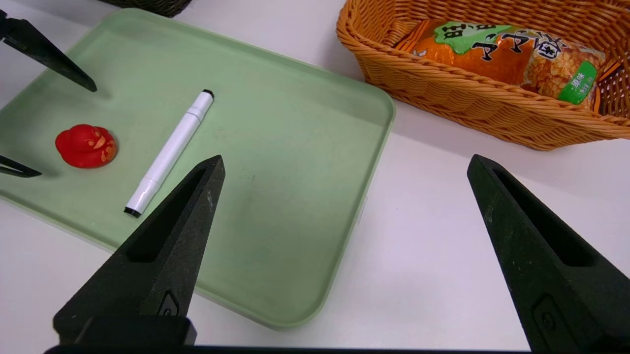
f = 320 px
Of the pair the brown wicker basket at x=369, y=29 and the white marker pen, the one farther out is the brown wicker basket.
